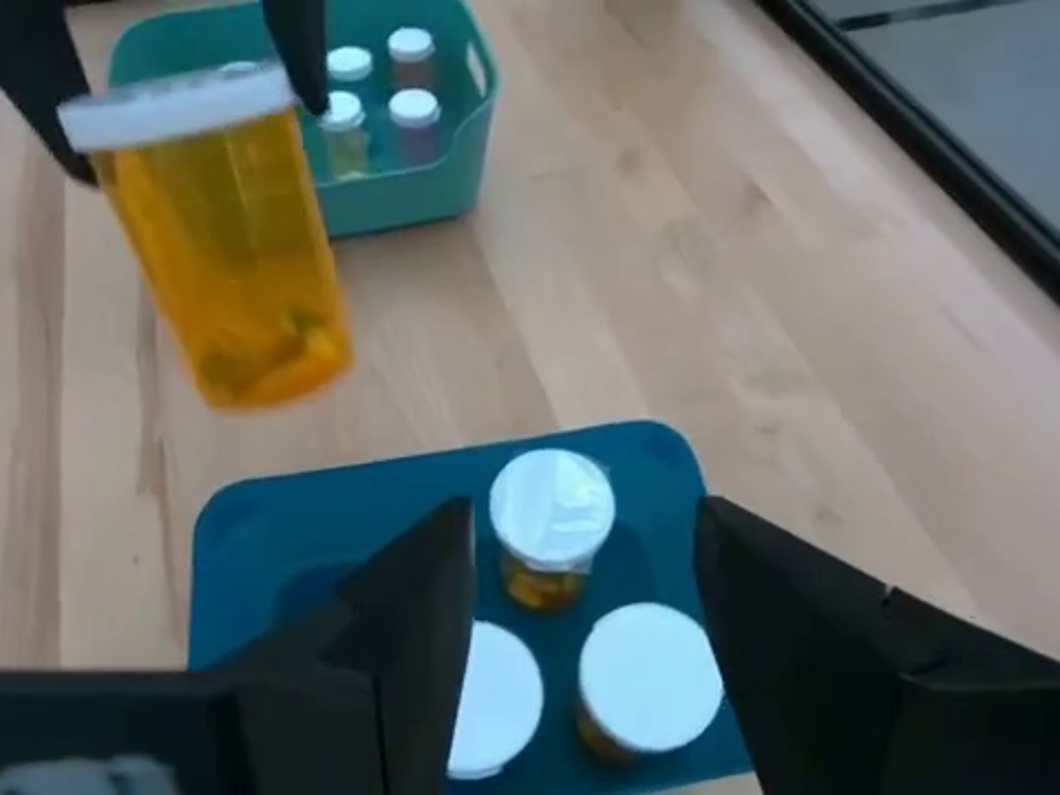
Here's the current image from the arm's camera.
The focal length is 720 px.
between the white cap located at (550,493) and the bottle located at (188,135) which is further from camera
white cap
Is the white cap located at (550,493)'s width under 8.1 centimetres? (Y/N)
Y
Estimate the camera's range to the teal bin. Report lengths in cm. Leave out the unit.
42
